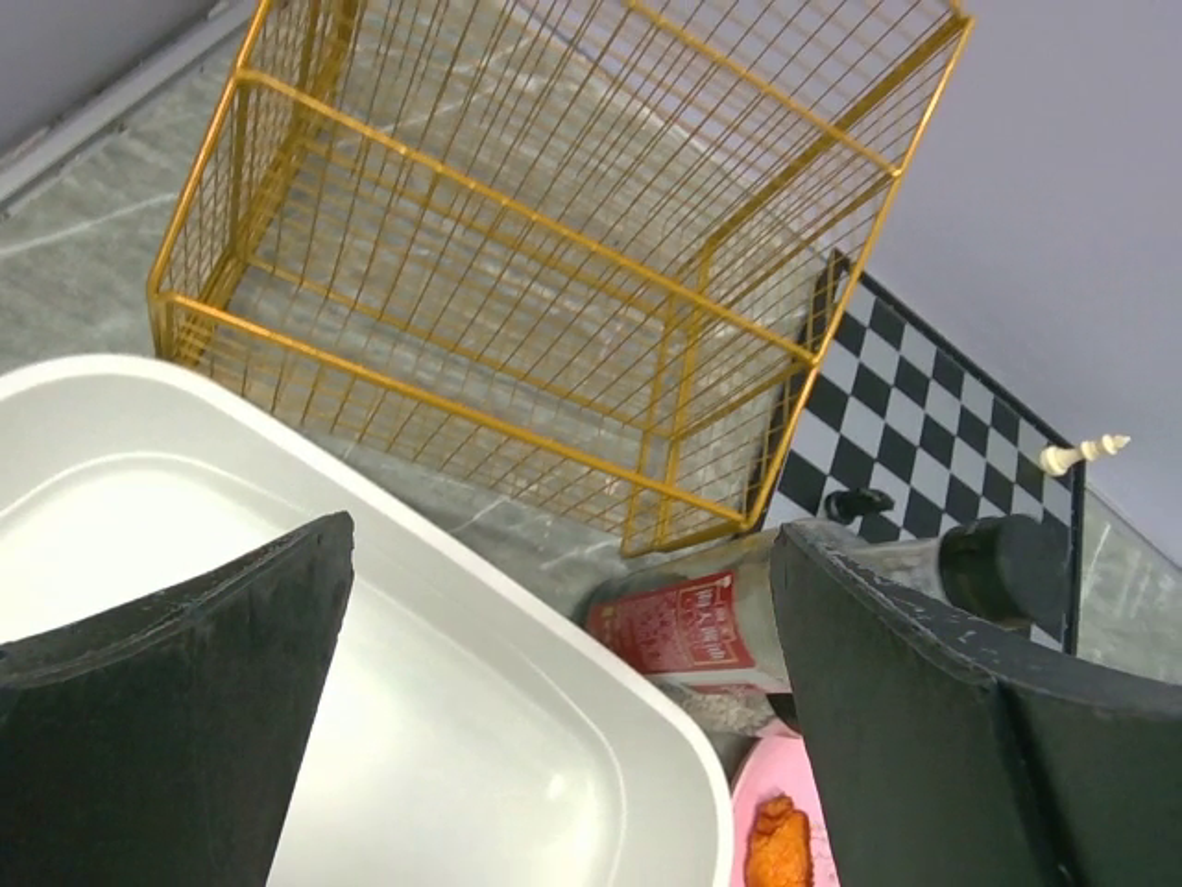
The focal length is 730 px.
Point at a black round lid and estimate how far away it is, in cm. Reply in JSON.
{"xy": [1003, 564], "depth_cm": 19.7}
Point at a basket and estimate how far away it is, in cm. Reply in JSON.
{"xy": [440, 309], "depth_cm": 42.4}
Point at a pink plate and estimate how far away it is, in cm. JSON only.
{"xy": [778, 767], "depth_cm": 42.0}
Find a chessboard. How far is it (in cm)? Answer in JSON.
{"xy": [905, 420], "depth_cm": 54.9}
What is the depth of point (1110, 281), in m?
0.53
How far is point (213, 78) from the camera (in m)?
0.40
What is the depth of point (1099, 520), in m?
0.66
